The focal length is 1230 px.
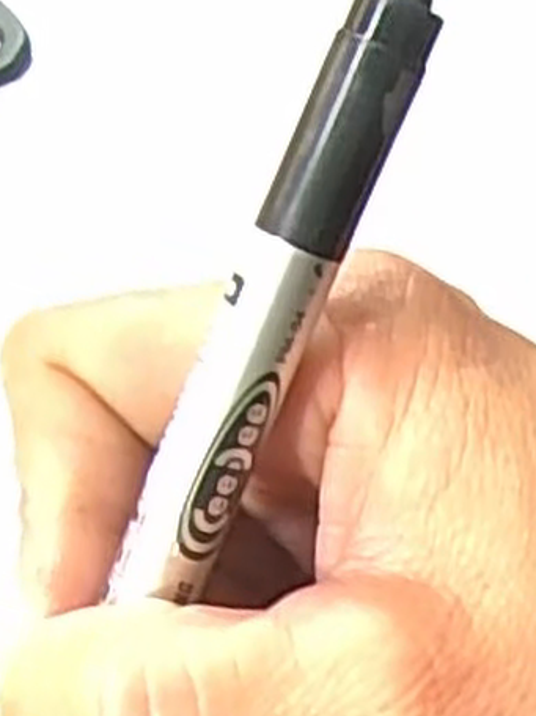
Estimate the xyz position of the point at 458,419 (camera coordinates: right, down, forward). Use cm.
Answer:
(2.0, 0.7, 13.2)

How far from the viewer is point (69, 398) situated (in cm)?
14.2

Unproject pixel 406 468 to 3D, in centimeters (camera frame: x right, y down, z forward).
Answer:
(1.5, 1.2, 13.2)

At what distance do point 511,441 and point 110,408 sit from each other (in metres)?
0.046

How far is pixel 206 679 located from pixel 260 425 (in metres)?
0.027

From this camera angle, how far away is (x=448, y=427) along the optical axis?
13.2cm

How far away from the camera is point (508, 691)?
122mm

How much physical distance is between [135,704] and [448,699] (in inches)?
1.24

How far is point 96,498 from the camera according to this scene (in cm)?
14.2

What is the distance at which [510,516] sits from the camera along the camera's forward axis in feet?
0.421

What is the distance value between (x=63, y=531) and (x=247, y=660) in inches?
1.18

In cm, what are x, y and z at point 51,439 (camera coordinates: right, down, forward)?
(-2.5, 1.0, 14.2)

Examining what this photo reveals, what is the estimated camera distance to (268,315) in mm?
127

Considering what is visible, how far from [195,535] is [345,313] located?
29mm

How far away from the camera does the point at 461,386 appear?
0.134m

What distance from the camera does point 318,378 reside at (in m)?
0.136

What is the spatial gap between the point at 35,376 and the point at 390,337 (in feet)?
0.135

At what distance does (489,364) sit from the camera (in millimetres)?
137
